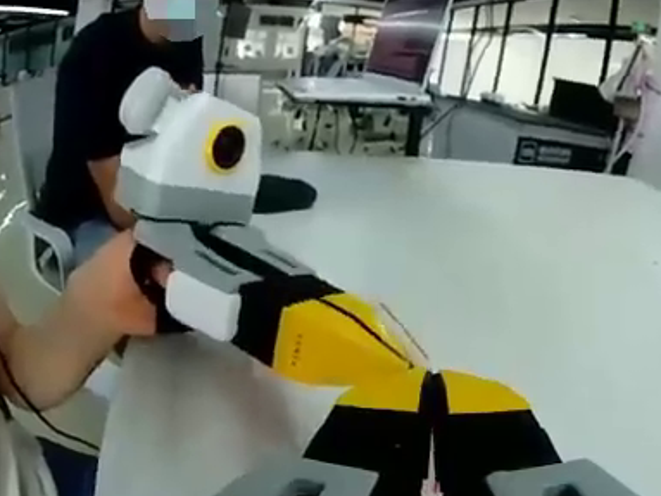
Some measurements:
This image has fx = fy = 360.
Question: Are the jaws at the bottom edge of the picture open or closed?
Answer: They look closed, with their tips meeting.

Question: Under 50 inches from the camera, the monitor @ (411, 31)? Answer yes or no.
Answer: yes

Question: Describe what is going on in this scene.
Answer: A person's arm reaches in from the left, holding a white and grey hand-held device with a yellow and black tip over a large white table. Someone in a dark top sits behind it, and desks with screens can be seen in the background of the room. The yellow and black jaws of the camera's own gripper show at the bottom.

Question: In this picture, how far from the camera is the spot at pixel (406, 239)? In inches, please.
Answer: 16.2

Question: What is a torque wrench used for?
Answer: Tightening bolts to a set torque

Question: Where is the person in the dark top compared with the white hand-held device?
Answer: The person is sitting behind the device, on the left side of the view.

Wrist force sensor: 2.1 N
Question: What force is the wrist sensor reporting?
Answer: The wrist sensor is reporting 2.1 N.

